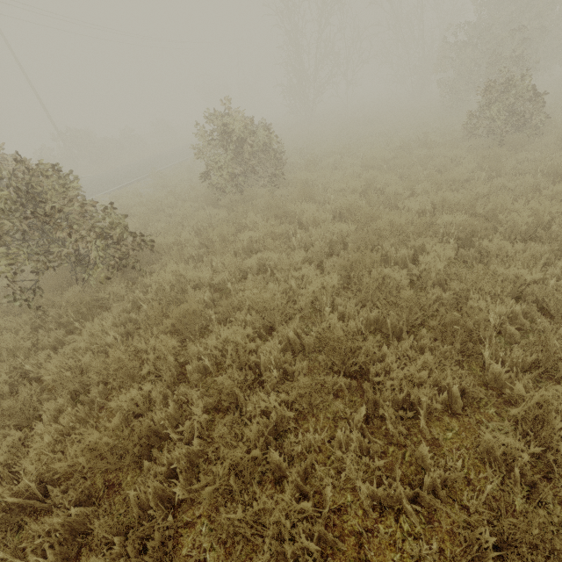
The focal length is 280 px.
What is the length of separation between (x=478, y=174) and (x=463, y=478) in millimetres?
7431

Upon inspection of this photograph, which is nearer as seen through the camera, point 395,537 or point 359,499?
point 395,537

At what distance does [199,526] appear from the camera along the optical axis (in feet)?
8.04

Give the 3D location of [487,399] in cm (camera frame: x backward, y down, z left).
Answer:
(-290, 123, -213)

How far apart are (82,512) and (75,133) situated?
32.7 m

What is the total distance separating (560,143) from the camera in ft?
25.5

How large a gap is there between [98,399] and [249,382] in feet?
6.60

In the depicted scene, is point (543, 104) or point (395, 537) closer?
point (395, 537)

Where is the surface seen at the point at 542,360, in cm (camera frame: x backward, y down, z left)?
(-306, 87, -285)

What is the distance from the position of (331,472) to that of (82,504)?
236 centimetres

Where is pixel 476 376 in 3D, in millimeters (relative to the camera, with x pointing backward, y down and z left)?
(-3133, 1062, -2178)

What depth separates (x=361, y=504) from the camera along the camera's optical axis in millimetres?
2377

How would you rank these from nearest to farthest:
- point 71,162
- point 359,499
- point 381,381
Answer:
point 359,499 < point 381,381 < point 71,162

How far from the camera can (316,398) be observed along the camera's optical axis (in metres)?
3.05

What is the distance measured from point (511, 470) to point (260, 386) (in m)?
2.36

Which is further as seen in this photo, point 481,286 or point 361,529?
point 481,286

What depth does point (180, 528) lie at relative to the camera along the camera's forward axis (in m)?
2.47

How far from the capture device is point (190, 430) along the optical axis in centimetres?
292

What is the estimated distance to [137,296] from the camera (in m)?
5.48

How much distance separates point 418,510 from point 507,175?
818 centimetres

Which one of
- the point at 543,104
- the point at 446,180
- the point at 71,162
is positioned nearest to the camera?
the point at 446,180

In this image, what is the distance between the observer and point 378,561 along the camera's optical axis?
2.08m

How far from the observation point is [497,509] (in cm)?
220
